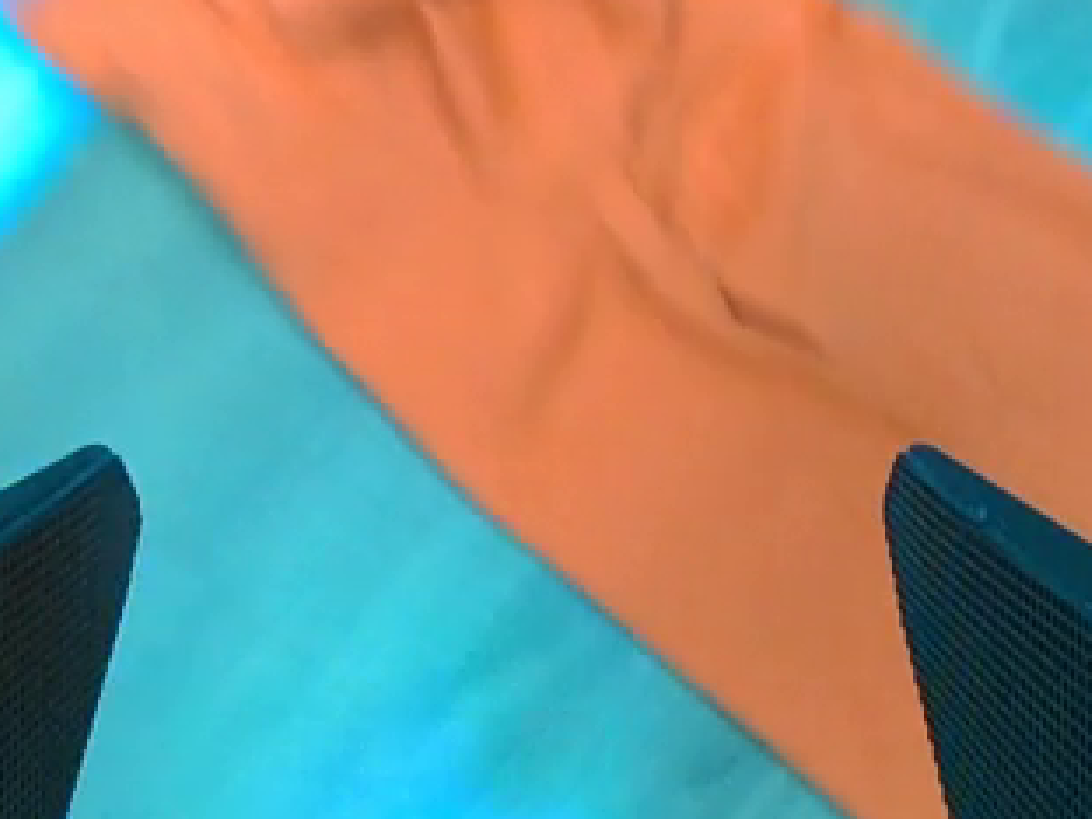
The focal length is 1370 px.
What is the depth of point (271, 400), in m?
0.45
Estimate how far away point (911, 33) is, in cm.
47.9
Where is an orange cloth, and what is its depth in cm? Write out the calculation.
Pixel: (645, 222)
Edge pixels: (645, 638), (1031, 131)
Size in the image = √((1031 − 645)² + (638 − 131)²) = 637 px
Physical size ≈ 21.3 cm
Distance from the camera = focal length × physical size / size in the image = 1370 × 21.3 / 637 = 45.8 cm
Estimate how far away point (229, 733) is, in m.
0.42
